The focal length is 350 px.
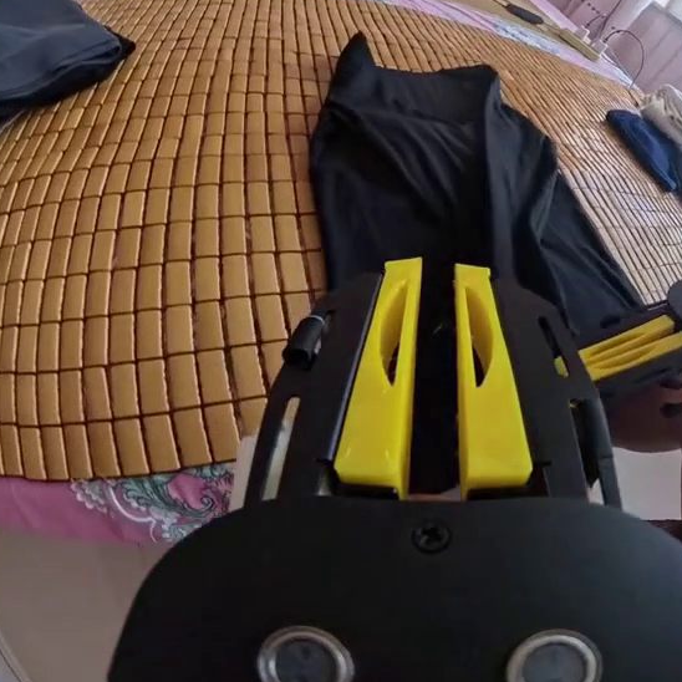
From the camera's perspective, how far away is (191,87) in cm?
39.2

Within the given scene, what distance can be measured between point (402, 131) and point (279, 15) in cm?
43.7

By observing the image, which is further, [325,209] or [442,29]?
[442,29]

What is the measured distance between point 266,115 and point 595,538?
1.623 ft

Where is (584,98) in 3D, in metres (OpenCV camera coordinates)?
(0.636, -0.648, 0.631)

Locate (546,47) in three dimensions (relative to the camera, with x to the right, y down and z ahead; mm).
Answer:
(633, -964, 738)

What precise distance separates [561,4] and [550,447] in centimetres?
272.9

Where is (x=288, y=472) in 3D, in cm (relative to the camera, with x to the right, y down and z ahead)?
(-1.2, 2.7, 7.2)

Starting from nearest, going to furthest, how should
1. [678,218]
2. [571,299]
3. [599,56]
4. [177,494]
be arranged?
[177,494] → [571,299] → [678,218] → [599,56]

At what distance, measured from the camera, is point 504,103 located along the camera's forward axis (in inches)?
18.93

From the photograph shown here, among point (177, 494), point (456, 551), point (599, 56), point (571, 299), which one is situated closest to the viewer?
point (456, 551)

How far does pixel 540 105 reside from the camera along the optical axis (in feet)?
1.802

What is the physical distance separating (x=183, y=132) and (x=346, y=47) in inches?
11.16

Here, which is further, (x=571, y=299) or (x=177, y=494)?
(x=571, y=299)

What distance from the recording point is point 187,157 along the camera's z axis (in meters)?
0.350

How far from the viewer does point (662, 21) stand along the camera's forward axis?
0.802m

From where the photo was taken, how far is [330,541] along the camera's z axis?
0.056m

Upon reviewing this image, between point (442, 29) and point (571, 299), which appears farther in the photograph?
point (442, 29)

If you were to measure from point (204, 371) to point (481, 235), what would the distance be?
30.8 centimetres

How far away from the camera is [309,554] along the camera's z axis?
5.5 centimetres

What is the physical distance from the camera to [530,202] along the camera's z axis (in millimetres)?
387

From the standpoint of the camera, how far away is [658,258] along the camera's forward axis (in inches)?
17.38

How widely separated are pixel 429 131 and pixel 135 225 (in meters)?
0.365
